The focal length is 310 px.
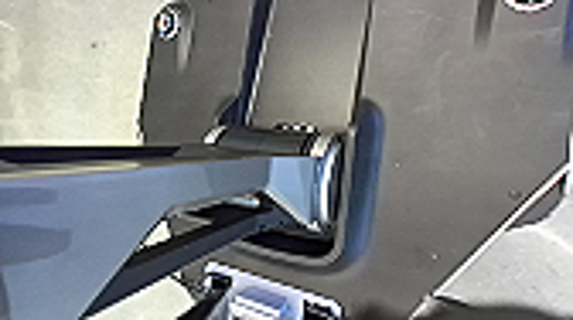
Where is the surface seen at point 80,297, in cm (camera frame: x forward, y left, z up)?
(13.2, 8.8, -5.9)

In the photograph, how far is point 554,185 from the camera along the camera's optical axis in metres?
0.323

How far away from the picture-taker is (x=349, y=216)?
377 millimetres

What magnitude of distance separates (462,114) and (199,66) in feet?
1.352

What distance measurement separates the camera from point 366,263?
0.382 metres

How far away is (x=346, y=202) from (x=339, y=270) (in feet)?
0.314

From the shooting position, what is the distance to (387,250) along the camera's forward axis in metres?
0.374

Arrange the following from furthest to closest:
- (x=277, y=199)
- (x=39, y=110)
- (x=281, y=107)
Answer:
(x=39, y=110)
(x=281, y=107)
(x=277, y=199)

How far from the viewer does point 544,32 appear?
12.96 inches

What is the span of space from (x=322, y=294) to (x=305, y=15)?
0.429 m

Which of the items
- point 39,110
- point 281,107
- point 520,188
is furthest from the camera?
point 39,110

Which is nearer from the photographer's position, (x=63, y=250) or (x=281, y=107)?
(x=63, y=250)

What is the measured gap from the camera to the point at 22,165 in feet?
0.460

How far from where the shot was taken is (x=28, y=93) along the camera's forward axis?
1.180m

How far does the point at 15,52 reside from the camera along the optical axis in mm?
1201

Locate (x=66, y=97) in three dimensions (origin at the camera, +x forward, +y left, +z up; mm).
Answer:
(1083, 772, 223)

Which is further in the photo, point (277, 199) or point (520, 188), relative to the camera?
point (520, 188)

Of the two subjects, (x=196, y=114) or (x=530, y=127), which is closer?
(x=530, y=127)

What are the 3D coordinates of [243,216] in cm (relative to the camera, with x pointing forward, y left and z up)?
(26.9, 3.7, -4.9)

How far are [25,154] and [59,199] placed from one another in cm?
7.3

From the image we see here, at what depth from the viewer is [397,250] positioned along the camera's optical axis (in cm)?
37.0

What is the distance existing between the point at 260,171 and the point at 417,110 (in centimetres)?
22.7

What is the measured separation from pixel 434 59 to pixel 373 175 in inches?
6.24
